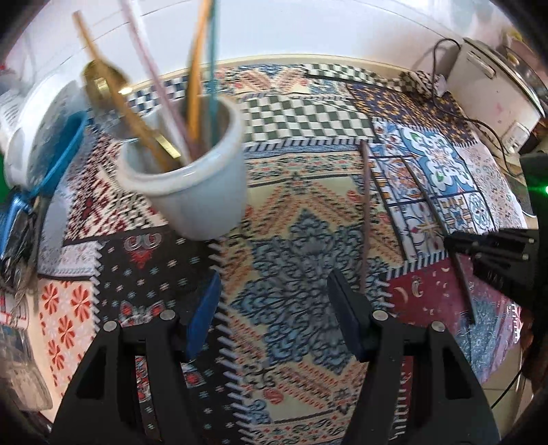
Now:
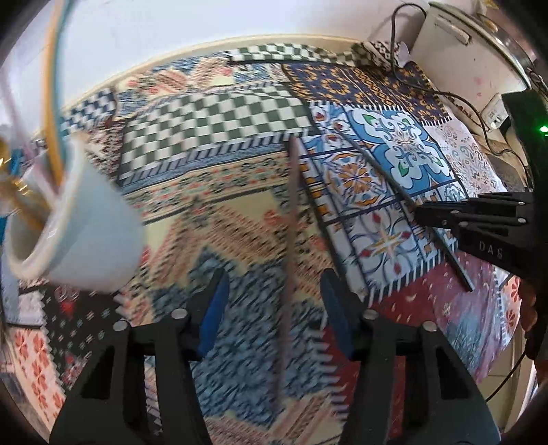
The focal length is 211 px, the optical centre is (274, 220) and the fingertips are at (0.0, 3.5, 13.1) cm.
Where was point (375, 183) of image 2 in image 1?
[420, 183]
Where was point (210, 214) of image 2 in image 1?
[307, 186]
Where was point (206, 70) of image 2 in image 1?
[287, 78]
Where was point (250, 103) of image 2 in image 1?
[328, 111]
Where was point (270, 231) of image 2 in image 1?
[351, 204]
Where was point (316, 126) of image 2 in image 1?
[377, 137]
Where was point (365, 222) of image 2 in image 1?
[414, 209]
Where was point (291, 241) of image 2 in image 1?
[367, 213]
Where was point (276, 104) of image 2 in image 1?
[349, 116]
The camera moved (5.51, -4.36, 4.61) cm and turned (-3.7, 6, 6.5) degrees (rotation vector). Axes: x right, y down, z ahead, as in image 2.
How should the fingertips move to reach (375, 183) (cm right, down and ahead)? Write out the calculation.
In image 1: (420, 183)
Lens distortion: too large to triangulate
Depth ≈ 17.8 cm
Right of the camera ≈ 9.4 cm
Down from the camera ≈ -3.4 cm
From the fingertips = (right, down, depth) − fingertips = (9.4, -3.4, 17.8) − (0.0, 3.5, 13.1) = (9.4, -6.9, 4.7) cm
Between the fingers? no
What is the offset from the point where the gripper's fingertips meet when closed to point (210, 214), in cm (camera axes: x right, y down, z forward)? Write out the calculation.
In image 1: (307, 186)
Lens distortion: small
Corrected for the turn = (307, 186) rotated by (3.7, -6, -6.5) degrees = (280, 170)
Parallax in x = 280 − 210 = 70 px
Pixels from centre = 280 − 274 = 6 px
Depth = (focal length × move right − pixels from centre × move ahead) / parallax = (211 × 5.51 − 6 × 4.61) / 70 = (1162.61 − 27.66) / 70 = 1134.95 / 70 = 16.2 cm
Right of the camera ≈ -5.1 cm
Down from the camera ≈ -0.5 cm
From the fingertips = (right, down, depth) − fingertips = (-5.1, -0.5, 16.2) − (0.0, 3.5, 13.1) = (-5.1, -4.0, 3.1) cm
Between the fingers? no
